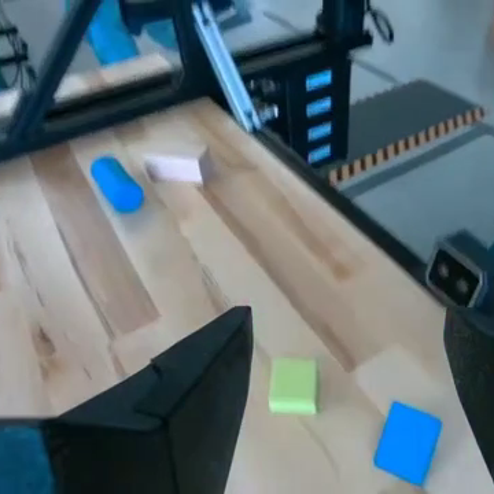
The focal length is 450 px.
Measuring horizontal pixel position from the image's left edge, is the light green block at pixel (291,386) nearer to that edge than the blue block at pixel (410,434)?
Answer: Yes.
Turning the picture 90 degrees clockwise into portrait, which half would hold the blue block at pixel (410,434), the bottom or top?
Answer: Bottom.
